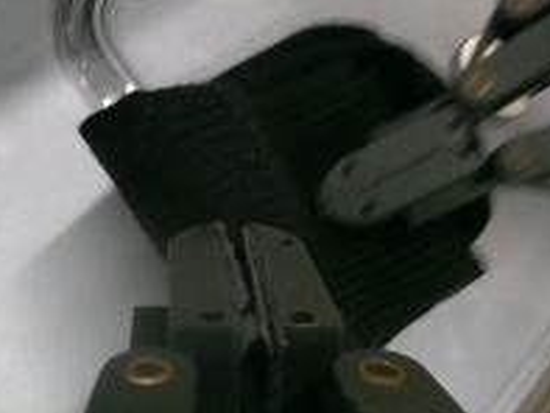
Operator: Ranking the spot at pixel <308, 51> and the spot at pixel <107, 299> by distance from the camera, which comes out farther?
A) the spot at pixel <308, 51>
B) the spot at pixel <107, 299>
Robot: A
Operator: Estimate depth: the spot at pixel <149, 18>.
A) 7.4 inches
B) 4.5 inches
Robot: A
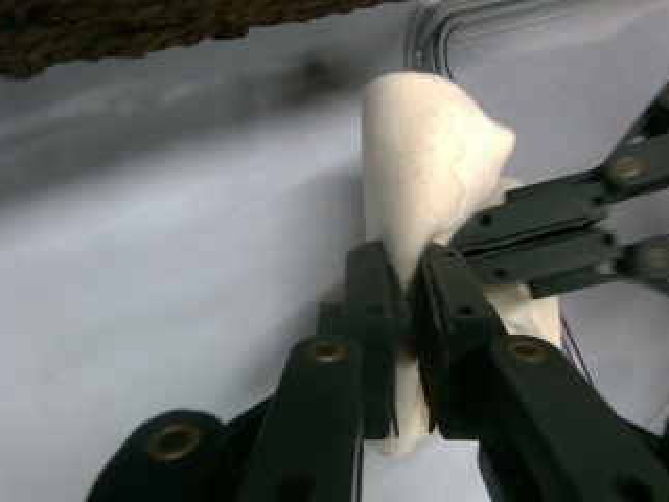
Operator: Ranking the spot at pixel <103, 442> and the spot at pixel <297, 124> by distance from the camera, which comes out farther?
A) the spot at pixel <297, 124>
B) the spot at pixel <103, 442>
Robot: A
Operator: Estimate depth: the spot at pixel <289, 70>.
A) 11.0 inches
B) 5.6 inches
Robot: B
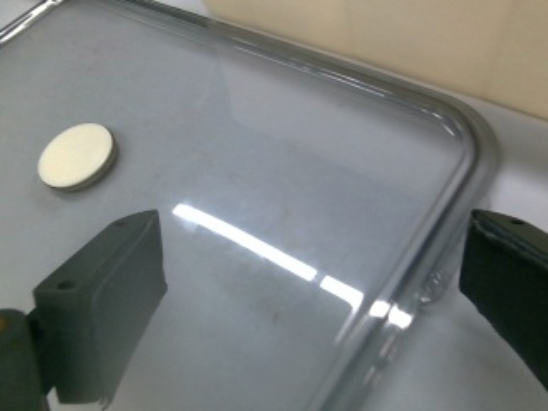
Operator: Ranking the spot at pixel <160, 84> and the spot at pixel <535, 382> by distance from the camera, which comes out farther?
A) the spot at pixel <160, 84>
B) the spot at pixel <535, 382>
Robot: A
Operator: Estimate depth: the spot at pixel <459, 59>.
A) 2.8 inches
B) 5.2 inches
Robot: B
